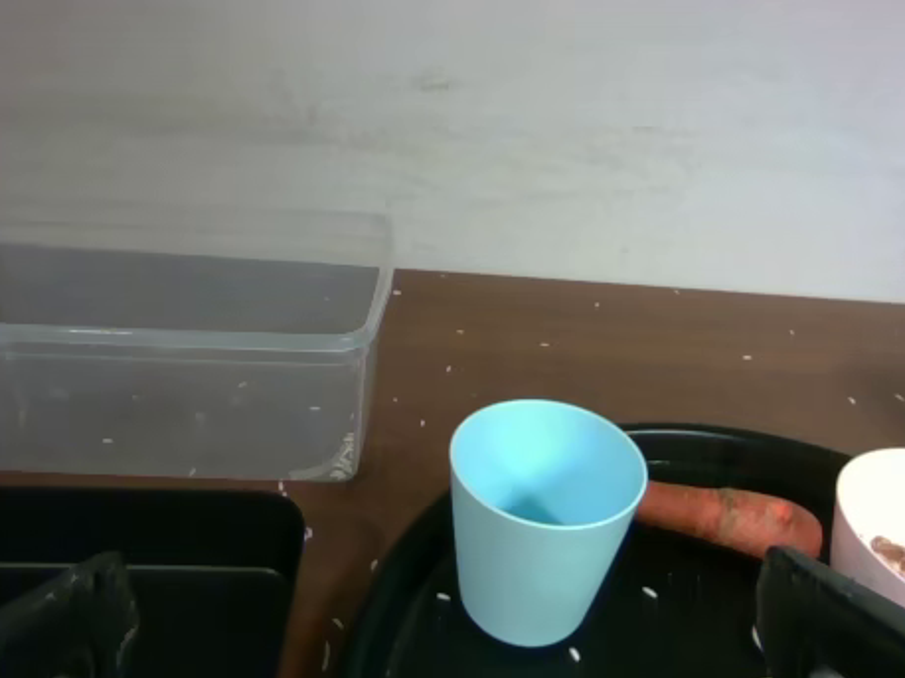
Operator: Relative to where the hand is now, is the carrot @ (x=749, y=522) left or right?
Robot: right
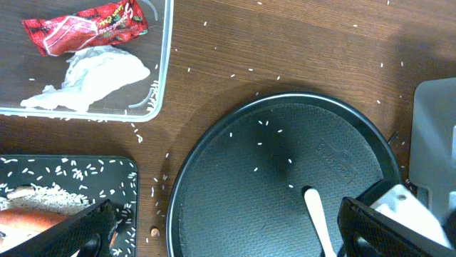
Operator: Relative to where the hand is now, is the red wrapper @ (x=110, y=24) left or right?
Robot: left
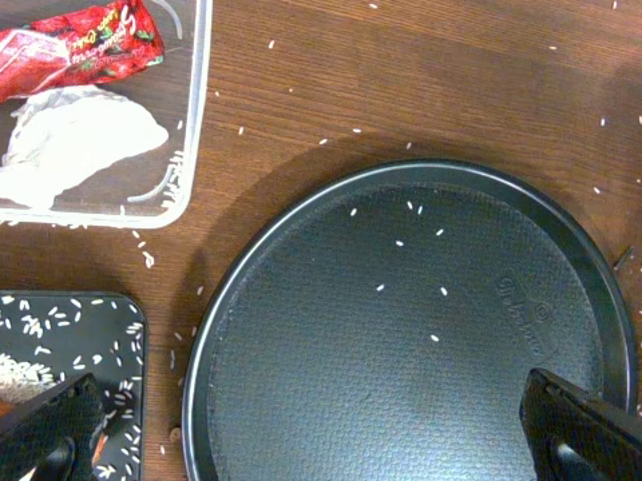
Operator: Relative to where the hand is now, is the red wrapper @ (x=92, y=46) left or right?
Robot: left
